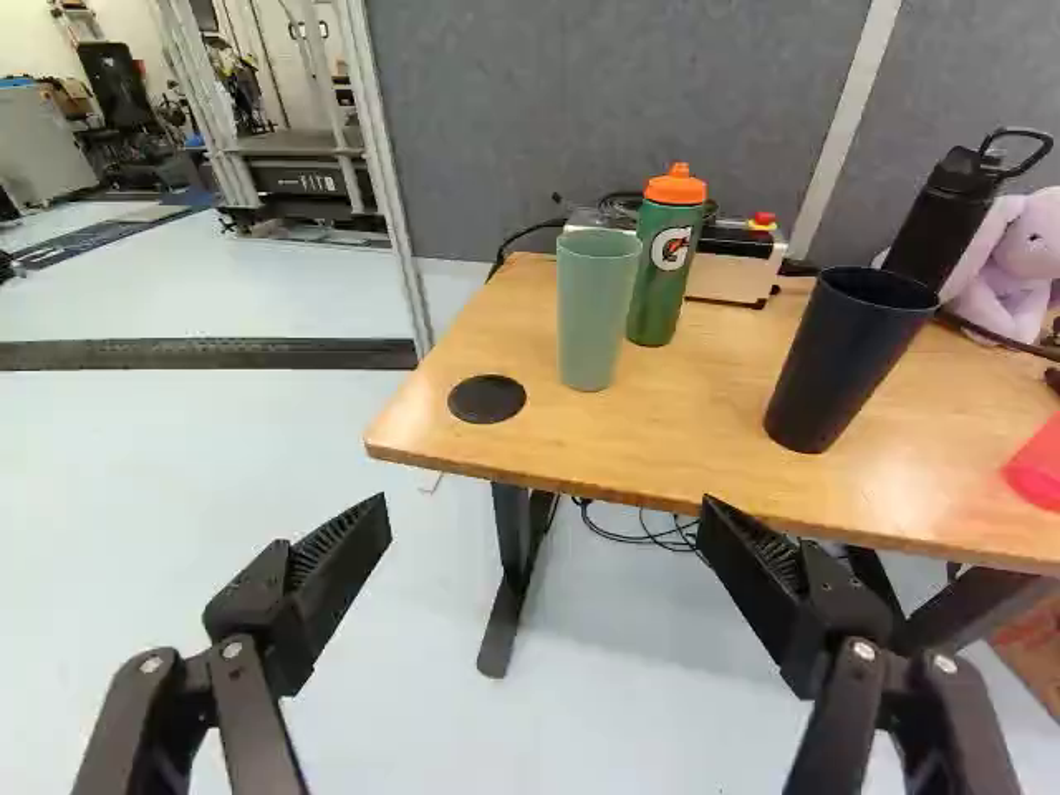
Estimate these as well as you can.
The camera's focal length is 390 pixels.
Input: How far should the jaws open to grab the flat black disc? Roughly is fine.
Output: 9 centimetres
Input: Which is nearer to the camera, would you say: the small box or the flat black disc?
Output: the flat black disc
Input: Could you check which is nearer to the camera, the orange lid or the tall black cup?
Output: the tall black cup
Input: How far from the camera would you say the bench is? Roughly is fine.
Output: 42 centimetres
